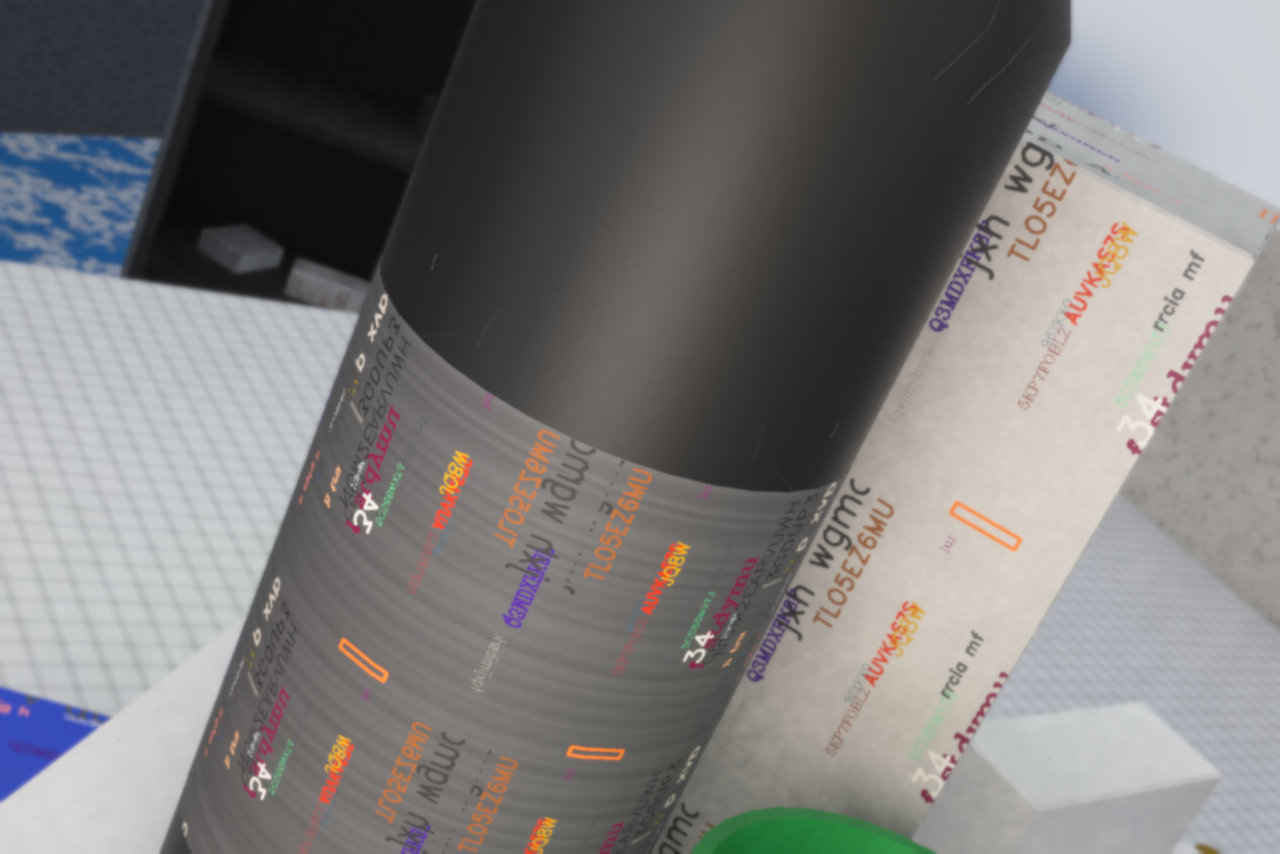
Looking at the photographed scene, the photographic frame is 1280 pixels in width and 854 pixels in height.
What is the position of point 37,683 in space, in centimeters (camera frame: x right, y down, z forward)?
(-28.2, 12.0, 81.4)

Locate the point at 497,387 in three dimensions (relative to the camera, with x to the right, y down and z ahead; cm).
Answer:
(-2.1, -0.6, 26.1)

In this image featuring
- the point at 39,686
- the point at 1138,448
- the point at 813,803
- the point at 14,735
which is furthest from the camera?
the point at 39,686

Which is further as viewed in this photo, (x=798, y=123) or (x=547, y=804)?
(x=547, y=804)

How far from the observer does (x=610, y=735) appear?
0.937ft

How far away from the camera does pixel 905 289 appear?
0.263 metres

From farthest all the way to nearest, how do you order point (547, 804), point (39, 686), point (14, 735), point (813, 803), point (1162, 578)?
point (1162, 578) → point (39, 686) → point (14, 735) → point (813, 803) → point (547, 804)

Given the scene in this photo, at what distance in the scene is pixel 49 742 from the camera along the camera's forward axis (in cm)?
69.5

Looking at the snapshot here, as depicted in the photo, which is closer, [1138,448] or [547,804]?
[547,804]

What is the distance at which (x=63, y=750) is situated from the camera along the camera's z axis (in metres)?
0.694

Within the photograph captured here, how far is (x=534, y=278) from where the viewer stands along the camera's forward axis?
0.834ft

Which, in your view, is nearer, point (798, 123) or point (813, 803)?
point (798, 123)

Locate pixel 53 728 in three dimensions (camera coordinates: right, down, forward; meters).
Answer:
(-0.237, 0.122, 0.703)

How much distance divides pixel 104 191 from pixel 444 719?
3.639 meters

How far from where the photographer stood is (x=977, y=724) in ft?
1.148

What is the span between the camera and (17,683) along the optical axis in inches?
31.84

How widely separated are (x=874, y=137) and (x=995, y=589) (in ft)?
0.422

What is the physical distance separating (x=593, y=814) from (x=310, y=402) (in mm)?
905

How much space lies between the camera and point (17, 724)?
0.697 m

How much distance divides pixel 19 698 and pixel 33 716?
0.038ft

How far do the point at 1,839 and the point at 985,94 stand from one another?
0.821 feet

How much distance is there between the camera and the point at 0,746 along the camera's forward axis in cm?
68.2

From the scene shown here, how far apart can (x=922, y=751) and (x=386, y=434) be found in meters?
0.143
